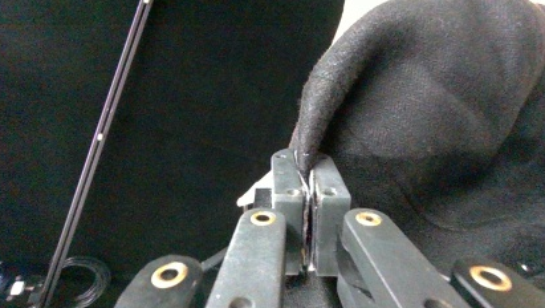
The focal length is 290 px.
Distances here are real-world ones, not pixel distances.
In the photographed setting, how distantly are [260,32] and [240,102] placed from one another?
0.32 metres

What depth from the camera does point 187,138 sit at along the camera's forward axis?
1.28 meters

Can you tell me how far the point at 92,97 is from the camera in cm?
107.3

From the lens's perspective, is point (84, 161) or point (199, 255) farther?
point (199, 255)

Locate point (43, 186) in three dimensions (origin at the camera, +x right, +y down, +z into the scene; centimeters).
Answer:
(-87.8, 12.4, 109.4)

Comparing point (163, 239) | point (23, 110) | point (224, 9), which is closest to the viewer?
point (23, 110)

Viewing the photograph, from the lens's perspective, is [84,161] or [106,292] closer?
[84,161]

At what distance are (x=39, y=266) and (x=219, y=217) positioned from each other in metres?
0.76

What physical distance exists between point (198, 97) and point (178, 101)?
8.5 cm

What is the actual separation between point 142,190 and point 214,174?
0.32 metres

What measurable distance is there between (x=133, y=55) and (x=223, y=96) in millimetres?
389

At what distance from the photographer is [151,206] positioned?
4.264ft

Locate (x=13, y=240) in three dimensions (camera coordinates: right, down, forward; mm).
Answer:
(-1003, 337, 1110)

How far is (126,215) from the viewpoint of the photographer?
1268 mm

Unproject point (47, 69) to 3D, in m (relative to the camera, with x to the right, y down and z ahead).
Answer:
(-0.787, -0.294, 0.999)

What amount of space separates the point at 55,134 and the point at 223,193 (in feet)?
2.35

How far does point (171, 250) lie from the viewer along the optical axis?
139.9cm

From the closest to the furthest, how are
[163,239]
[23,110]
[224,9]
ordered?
1. [23,110]
2. [224,9]
3. [163,239]

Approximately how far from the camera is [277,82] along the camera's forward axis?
4.493 feet

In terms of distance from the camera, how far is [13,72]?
96.7 centimetres

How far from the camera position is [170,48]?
114.8 centimetres

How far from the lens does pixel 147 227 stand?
132.1 cm
